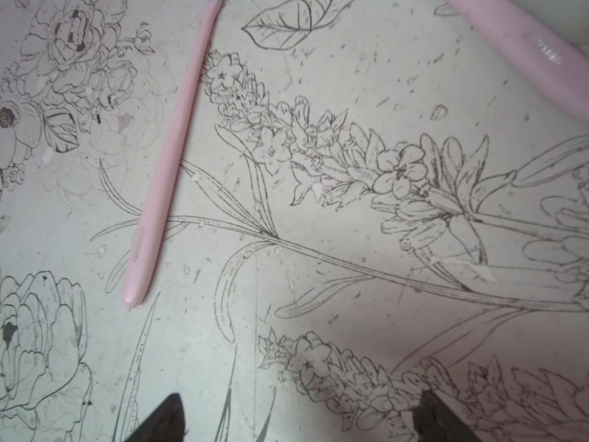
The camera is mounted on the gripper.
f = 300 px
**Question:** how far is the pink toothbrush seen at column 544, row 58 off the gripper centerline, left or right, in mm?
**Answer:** Right 90 millimetres

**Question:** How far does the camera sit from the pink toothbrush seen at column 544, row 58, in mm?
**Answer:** 111 millimetres

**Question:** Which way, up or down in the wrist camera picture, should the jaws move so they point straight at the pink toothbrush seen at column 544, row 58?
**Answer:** Up

